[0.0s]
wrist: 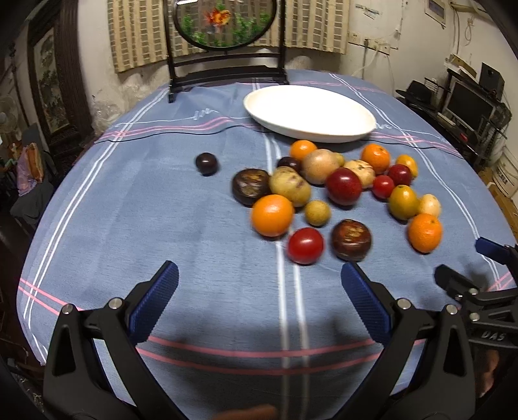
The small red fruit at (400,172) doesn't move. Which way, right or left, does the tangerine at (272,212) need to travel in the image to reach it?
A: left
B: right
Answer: B
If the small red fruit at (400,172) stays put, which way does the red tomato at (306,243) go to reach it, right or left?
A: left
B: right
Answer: B
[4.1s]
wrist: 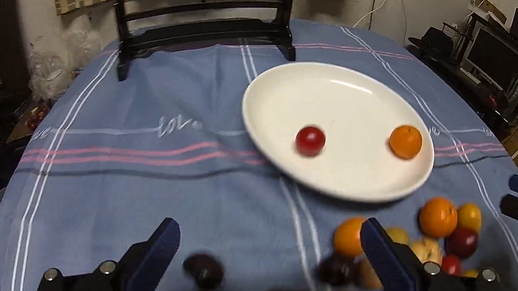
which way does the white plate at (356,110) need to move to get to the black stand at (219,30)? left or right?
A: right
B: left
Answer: B
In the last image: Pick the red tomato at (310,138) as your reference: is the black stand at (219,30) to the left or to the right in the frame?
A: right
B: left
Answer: B
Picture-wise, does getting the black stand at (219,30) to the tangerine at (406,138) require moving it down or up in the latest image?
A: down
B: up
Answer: A
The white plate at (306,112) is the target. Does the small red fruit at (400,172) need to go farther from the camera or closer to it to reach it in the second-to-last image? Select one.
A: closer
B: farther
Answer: B
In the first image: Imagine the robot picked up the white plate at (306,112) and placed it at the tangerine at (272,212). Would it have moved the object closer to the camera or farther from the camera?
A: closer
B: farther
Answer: A
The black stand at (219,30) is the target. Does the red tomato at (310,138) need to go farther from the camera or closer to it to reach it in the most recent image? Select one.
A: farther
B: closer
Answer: A
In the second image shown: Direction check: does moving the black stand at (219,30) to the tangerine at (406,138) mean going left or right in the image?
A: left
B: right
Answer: B
